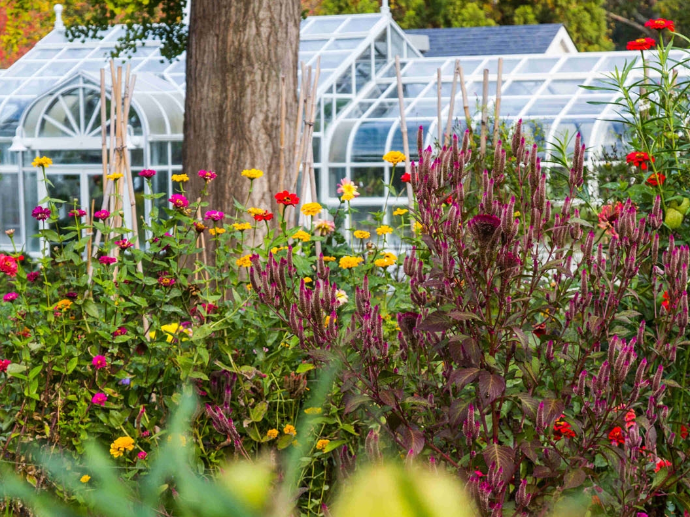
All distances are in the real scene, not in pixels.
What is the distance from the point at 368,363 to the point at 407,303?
1163mm

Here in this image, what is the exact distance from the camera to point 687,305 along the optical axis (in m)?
2.45

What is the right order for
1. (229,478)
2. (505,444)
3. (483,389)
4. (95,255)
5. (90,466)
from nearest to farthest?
(229,478) < (90,466) < (483,389) < (505,444) < (95,255)

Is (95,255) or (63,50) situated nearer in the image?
(95,255)

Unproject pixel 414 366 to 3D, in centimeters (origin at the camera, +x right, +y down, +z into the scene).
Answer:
(17, 26, 252)

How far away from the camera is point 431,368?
101 inches

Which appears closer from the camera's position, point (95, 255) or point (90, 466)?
point (90, 466)

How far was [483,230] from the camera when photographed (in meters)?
2.02

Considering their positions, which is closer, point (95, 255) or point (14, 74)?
point (95, 255)

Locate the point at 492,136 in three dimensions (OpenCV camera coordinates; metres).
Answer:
(0.91, -0.75, 6.52)

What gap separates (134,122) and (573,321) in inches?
467

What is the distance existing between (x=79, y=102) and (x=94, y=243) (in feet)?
32.1

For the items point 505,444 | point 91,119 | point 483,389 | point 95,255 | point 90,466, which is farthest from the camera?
point 91,119

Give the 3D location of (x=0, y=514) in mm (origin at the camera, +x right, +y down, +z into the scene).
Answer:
(-1007, 751, 2954)

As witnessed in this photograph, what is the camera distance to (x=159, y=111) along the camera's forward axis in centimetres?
1351

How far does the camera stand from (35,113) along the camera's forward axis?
13859 millimetres

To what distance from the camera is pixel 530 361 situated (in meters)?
2.46

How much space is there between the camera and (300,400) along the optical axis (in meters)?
3.16

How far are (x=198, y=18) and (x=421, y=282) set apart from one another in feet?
12.6

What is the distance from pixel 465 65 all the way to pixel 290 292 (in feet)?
39.7

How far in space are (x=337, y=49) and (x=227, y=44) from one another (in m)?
8.64

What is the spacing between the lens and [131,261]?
11.9ft

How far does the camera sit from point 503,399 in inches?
96.1
